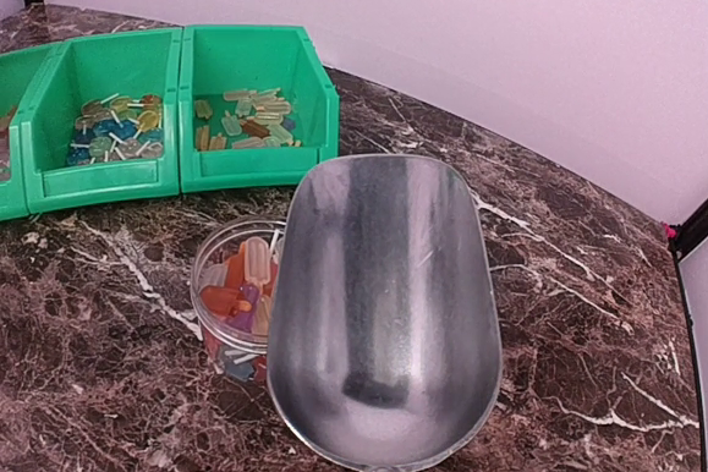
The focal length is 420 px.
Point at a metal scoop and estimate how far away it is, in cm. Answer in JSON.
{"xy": [384, 379], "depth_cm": 10.7}
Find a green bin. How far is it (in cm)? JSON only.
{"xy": [224, 56], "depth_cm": 35.0}
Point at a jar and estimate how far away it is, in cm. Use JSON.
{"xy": [237, 350], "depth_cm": 21.5}
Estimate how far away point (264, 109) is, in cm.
37.8
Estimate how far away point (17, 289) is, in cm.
22.3
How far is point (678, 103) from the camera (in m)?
0.398
